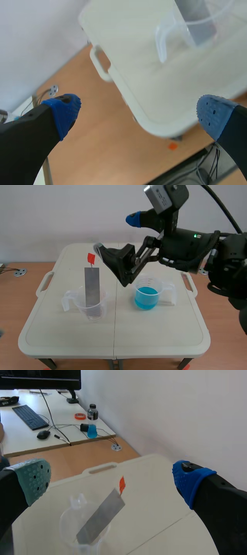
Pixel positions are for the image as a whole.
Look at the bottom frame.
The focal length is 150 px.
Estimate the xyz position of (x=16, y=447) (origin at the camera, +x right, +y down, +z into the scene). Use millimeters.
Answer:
(-623, -83, 852)

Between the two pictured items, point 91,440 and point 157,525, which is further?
point 91,440

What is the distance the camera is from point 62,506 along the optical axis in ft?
1.28

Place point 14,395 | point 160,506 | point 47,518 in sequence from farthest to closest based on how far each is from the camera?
point 14,395, point 160,506, point 47,518

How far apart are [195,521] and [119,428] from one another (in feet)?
2.81

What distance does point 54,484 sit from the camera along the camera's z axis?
436 millimetres

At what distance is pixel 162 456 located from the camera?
0.63m

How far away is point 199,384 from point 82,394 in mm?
1249

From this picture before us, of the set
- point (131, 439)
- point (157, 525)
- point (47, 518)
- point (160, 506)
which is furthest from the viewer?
point (131, 439)

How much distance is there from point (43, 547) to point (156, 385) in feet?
2.52

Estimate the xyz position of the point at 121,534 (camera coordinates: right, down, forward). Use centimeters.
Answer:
(-1.1, 17.3, 35.9)

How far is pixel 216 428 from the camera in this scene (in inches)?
22.12

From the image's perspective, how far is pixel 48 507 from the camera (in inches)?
14.96

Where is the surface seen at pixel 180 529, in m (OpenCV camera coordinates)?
(0.143, 0.176, 0.389)

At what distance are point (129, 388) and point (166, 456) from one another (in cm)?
47.0

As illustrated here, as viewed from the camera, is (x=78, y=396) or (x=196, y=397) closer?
(x=196, y=397)

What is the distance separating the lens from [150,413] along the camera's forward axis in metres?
0.82

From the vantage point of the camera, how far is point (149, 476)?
1.724 feet

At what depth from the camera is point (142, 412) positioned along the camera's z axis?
86.8 centimetres

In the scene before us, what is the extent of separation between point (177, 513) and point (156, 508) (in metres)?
0.06

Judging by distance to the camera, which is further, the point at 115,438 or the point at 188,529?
the point at 115,438

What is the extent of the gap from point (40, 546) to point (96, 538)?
0.12 m

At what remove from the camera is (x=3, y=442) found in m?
0.87
